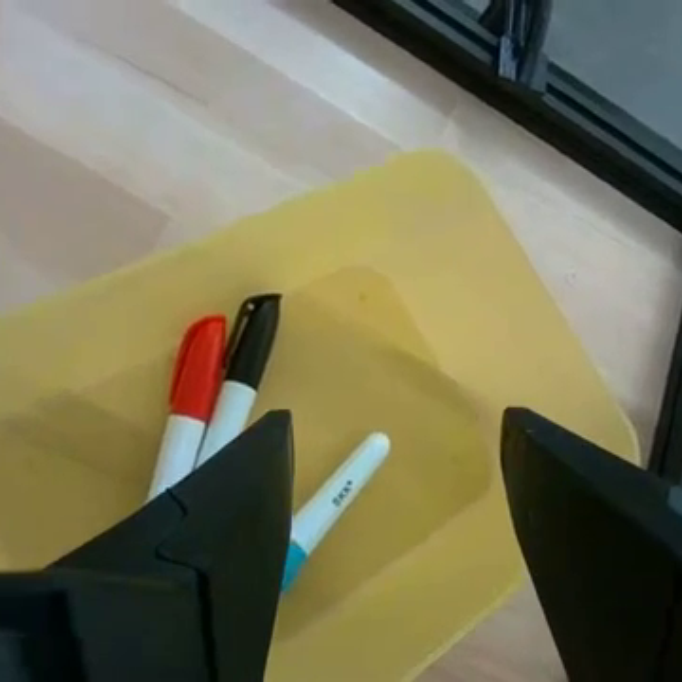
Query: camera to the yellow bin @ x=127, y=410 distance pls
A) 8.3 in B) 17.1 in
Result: A
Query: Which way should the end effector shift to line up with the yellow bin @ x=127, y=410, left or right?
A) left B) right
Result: A
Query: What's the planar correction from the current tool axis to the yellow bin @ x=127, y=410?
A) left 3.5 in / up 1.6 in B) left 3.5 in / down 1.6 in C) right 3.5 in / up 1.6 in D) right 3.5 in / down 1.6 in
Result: B
